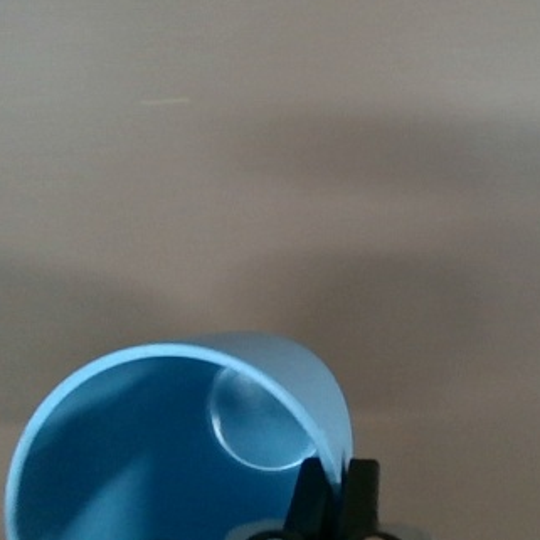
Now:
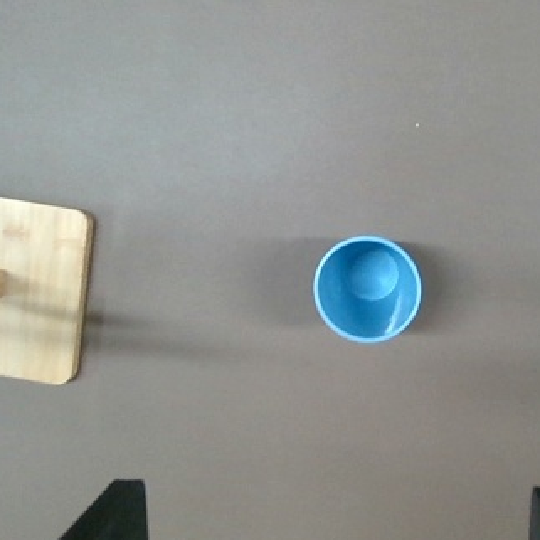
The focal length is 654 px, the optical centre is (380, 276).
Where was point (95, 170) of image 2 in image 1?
out of view
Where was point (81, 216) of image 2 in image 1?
out of view
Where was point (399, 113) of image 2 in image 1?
[130, 80]
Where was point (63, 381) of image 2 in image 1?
out of view
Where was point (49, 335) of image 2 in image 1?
out of view
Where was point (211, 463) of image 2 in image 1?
out of view
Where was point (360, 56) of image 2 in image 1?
out of view
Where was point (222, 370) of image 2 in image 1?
out of view
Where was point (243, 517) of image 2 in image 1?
out of view
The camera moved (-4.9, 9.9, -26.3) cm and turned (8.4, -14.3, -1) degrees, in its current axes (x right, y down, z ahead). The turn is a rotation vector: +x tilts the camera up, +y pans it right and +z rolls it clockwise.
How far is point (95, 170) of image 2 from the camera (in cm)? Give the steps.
Match in image 1: out of view, so can't triangulate
Depth by eye ~ 57.2 cm
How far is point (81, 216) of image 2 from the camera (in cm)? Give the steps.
Match in image 1: out of view, so can't triangulate
Depth by eye ~ 56.7 cm
